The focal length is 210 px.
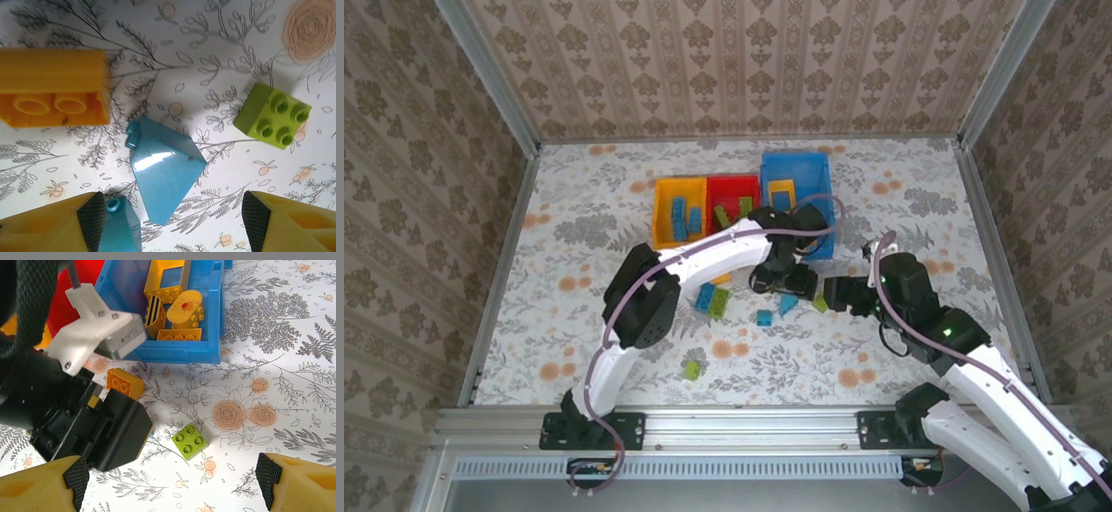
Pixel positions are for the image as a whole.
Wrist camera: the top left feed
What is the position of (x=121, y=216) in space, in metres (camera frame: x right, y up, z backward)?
(-0.031, -0.058, -0.131)

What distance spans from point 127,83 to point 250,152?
101 mm

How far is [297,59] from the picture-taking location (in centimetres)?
13.0

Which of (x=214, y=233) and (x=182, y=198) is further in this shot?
(x=214, y=233)

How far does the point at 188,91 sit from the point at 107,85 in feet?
0.16

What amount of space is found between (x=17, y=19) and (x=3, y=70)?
3.6cm

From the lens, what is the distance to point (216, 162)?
0.488 ft

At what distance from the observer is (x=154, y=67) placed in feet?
0.38

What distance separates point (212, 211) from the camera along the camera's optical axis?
167 millimetres

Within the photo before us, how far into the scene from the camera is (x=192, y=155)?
107 millimetres

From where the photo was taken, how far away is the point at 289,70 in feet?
0.43

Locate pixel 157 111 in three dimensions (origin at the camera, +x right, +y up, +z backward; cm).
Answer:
(-0.8, 0.9, -12.6)

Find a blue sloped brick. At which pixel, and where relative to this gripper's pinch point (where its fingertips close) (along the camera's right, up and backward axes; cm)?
(165, 181), offset (-0.4, 0.5, -1.4)

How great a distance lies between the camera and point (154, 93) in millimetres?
122

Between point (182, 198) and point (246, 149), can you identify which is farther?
point (246, 149)

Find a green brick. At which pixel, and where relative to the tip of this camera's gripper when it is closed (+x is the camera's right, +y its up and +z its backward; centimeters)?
(272, 116), offset (5.9, 4.0, -2.6)

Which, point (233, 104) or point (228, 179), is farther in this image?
point (228, 179)

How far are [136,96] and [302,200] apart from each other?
17.4 centimetres

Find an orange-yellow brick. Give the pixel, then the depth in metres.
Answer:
(52, 87), 0.078 metres

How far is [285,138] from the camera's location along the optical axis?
0.13m
